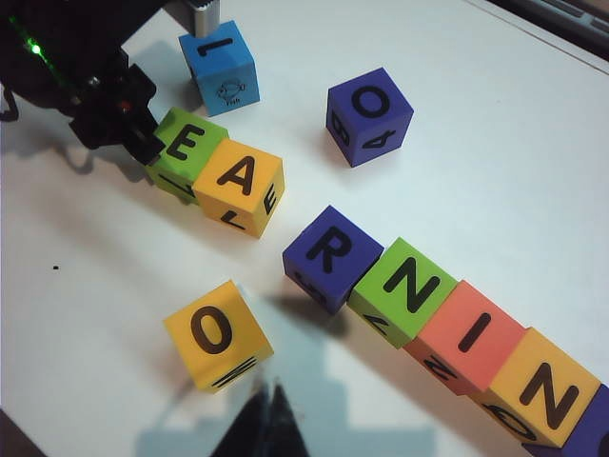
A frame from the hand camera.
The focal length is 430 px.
the purple block at [369, 113] side relative to gripper (left/right) = right
the purple block at [369, 113] axial distance ahead of gripper = 27.7 centimeters
